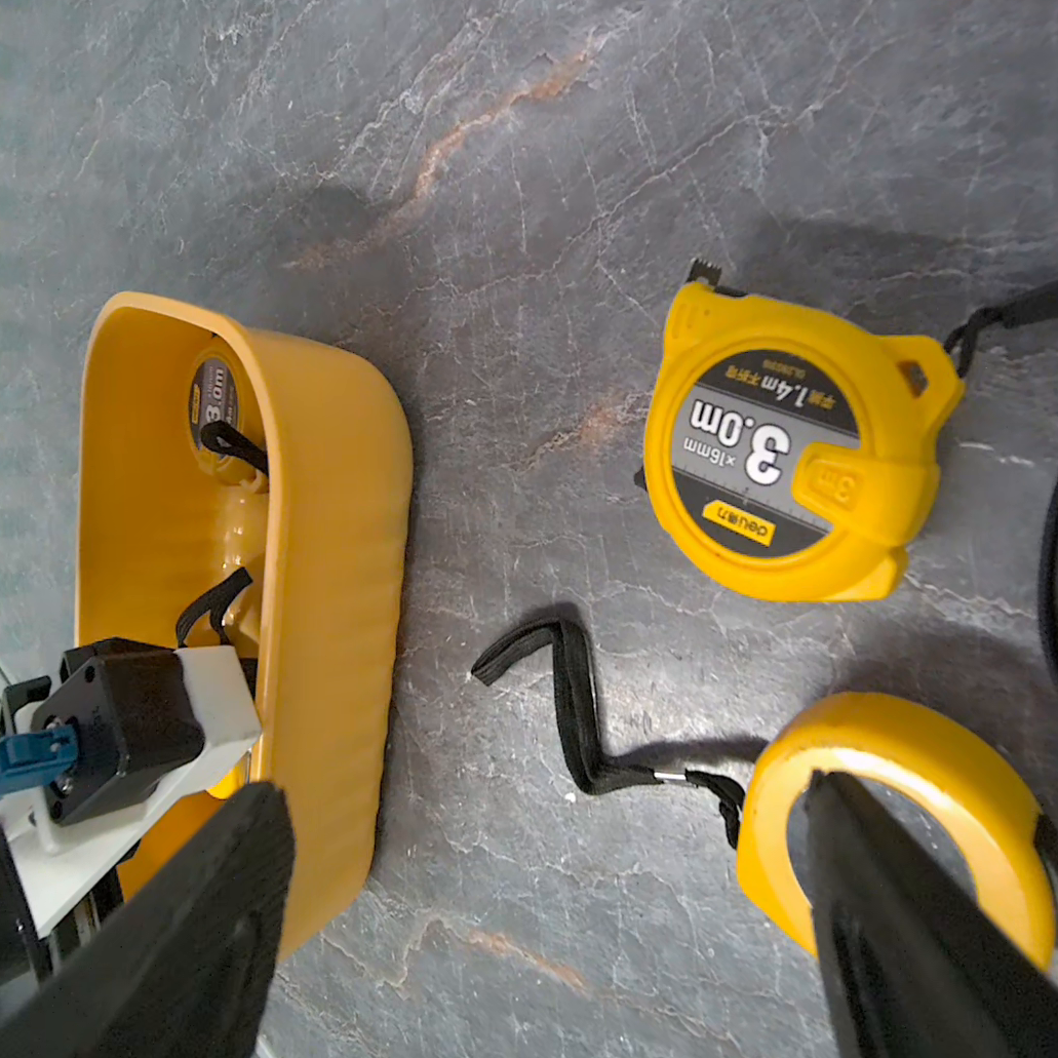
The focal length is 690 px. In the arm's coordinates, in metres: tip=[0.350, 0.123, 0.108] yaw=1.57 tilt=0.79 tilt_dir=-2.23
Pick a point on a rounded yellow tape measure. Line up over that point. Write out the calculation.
Rounded yellow tape measure: pixel (879, 738)
Going straight down, the gripper lands at: (797, 653)
Error right in the picture ≈ 0.025 m
Error up in the picture ≈ -0.005 m
Picture right, in the arm's axes = (cos(yaw), sin(yaw)) = (cos(1.57), sin(1.57)) = (0.001, 1.000)
Picture up, in the arm's axes = (-sin(yaw), cos(yaw)) = (-1.000, 0.001)
Move = error right × picture right + error up × picture up = 0.025 × (0.001, 1.000) + (-0.005) × (-1.000, 0.001) = (0.005, 0.025) m
Target = tip + move = (0.350, 0.123) + (0.005, 0.025) = (0.355, 0.148) m
Length of the move = √(0.005² + 0.025²) = 0.025 m
Lined up already (within 0.02 m)? 0.025 ≥ 0.02, so no
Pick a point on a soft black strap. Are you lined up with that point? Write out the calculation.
Soft black strap: pixel (551, 627)
Going straight down, the gripper lands at: (797, 653)
Error right in the picture ≈ -0.075 m
Error up in the picture ≈ -0.005 m (measured in the arm's xy plane; from this camera angle, the point appears above the landing spot)
Picture right, in the arm's axes = (cos(yaw), sin(yaw)) = (cos(1.57), sin(1.57)) = (0.001, 1.000)
Picture up, in the arm's axes = (-sin(yaw), cos(yaw)) = (-1.000, 0.001)
Move = error right × picture right + error up × picture up = -0.075 × (0.001, 1.000) + (-0.005) × (-1.000, 0.001) = (0.005, -0.075) m
Target = tip + move = (0.350, 0.123) + (0.005, -0.075) = (0.355, 0.048) m
Length of the move = √(0.005² + (-0.075)²) = 0.075 m
Lined up (within 0.02 m)? 0.075 ≥ 0.02, so no
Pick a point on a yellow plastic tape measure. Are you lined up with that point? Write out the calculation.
Yellow plastic tape measure: pixel (797, 408)
Going straight down, the gripper lands at: (797, 653)
Error right in the picture ≈ 0.010 m
Error up in the picture ≈ 0.057 m
Picture right, in the arm's axes = (cos(yaw), sin(yaw)) = (cos(1.57), sin(1.57)) = (0.001, 1.000)
Picture up, in the arm's axes = (-sin(yaw), cos(yaw)) = (-1.000, 0.001)
Move = error right × picture right + error up × picture up = 0.010 × (0.001, 1.000) + 0.057 × (-1.000, 0.001) = (-0.057, 0.010) m
Target = tip + move = (0.350, 0.123) + (-0.057, 0.010) = (0.293, 0.133) m
Length of the move = √((-0.057)² + 0.010²) = 0.058 m
Lined up (within 0.02 m)? 0.058 ≥ 0.02, so no
